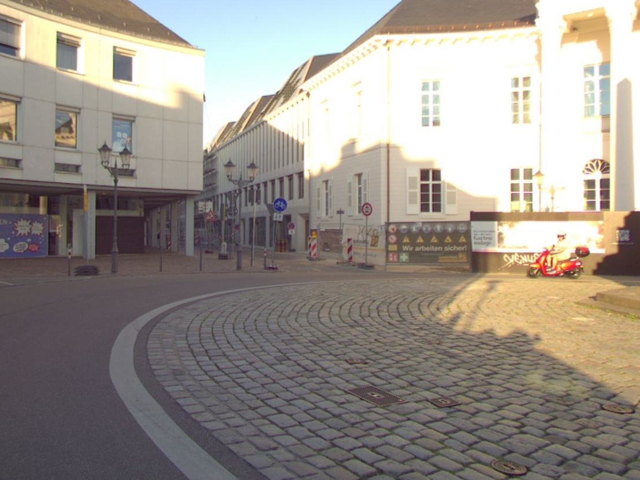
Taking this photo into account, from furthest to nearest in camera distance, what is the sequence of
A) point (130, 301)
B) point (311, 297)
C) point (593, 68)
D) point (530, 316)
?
point (593, 68) > point (311, 297) > point (130, 301) > point (530, 316)

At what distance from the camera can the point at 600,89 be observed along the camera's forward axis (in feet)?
111

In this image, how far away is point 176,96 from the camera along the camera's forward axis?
31.1 meters

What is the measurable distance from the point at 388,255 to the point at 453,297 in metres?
13.9

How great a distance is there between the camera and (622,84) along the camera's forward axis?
29.9m

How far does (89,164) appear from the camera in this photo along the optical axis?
27.4 meters

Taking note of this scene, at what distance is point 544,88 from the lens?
31.6 meters

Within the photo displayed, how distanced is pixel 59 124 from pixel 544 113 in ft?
80.1

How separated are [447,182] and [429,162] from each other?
5.12ft

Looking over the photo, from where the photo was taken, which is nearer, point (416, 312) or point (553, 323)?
point (553, 323)

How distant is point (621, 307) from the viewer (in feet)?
32.8

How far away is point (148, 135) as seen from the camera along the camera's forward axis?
98.2 ft

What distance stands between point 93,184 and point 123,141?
3015mm

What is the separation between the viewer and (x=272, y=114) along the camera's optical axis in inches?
2226

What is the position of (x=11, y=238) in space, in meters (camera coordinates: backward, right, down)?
(-27.09, -15.41, 0.01)

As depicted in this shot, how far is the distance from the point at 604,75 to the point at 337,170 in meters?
16.4

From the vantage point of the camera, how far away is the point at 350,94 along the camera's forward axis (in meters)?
39.5

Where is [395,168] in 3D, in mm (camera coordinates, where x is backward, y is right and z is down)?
(-36073, 4389, -4204)

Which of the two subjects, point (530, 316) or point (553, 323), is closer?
point (553, 323)

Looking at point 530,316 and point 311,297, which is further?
point 311,297

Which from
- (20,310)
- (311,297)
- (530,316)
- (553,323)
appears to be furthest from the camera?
(311,297)

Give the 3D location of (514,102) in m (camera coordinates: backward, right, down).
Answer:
(-36.21, 11.22, -7.95)

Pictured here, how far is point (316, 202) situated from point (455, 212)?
12271mm
